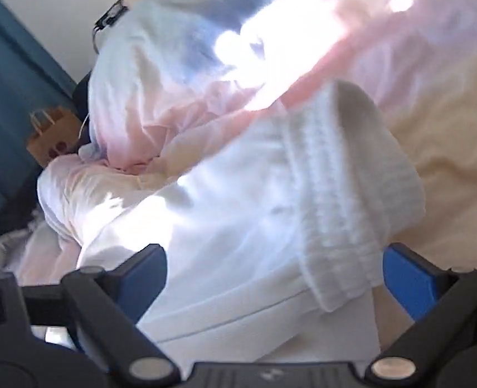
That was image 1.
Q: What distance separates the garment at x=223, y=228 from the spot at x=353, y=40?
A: 31.6 cm.
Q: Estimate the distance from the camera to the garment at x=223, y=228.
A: 28.3 cm.
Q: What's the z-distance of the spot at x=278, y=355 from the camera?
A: 21.3 cm.
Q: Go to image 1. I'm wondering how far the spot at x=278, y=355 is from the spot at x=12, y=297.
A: 16.6 cm.
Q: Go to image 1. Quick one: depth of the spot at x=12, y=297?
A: 7.6 cm.
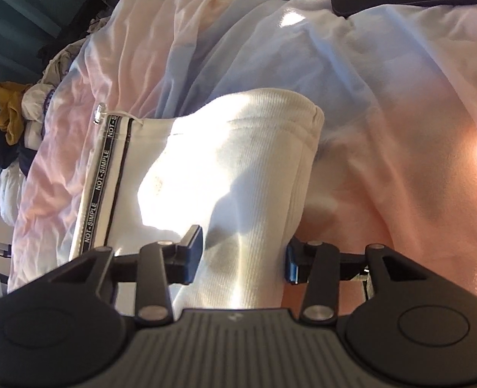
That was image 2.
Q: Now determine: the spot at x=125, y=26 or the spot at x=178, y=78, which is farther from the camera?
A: The spot at x=125, y=26.
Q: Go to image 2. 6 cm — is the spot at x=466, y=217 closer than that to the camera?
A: No.
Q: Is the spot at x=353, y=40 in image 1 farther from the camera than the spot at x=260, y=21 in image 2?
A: Yes.
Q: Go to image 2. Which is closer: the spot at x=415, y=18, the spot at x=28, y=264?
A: The spot at x=415, y=18.
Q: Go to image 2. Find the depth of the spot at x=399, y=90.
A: 15.2 cm.
